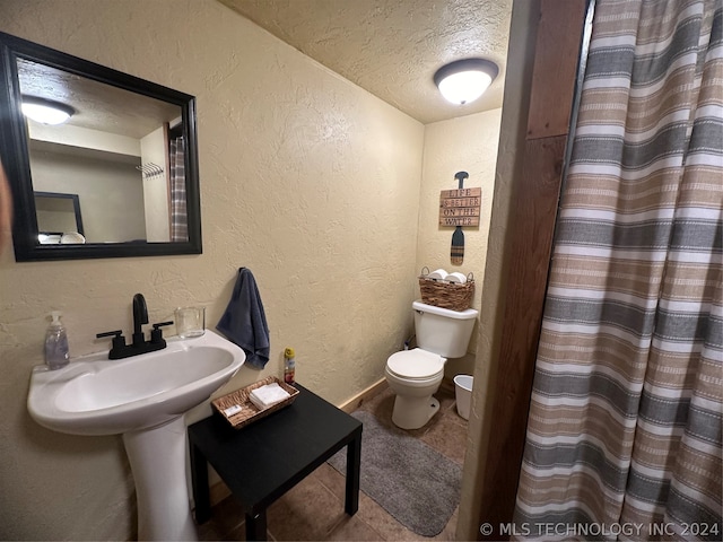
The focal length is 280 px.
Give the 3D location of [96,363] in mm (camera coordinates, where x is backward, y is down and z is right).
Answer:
(-927, 307, -884)

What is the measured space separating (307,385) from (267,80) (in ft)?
5.38

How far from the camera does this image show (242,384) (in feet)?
4.54

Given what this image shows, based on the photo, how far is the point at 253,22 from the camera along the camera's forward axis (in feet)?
3.99

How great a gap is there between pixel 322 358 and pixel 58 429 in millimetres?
1188

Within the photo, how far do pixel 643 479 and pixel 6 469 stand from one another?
1732mm

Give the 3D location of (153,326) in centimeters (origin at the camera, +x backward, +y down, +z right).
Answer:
(-107, 22, -80)

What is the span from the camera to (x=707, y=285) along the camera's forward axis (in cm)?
56

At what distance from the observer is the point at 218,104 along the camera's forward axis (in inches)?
45.8

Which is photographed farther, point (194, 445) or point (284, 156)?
point (284, 156)

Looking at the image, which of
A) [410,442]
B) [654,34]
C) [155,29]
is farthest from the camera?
[410,442]

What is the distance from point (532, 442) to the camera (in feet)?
2.34

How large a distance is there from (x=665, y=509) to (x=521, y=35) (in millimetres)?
1171

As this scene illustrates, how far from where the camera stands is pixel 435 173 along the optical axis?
2.25 m

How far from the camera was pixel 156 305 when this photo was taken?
1.08 metres

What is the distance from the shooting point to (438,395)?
2223mm

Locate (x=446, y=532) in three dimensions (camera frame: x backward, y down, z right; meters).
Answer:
(-1.23, 1.16, 0.38)

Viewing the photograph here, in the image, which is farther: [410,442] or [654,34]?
[410,442]

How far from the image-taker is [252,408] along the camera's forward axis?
126 cm

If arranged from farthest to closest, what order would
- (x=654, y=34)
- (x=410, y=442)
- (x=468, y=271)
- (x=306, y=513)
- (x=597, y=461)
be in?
1. (x=468, y=271)
2. (x=410, y=442)
3. (x=306, y=513)
4. (x=597, y=461)
5. (x=654, y=34)

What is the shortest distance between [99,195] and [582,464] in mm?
1686

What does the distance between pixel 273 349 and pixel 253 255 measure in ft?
1.70

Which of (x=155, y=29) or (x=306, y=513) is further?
(x=306, y=513)
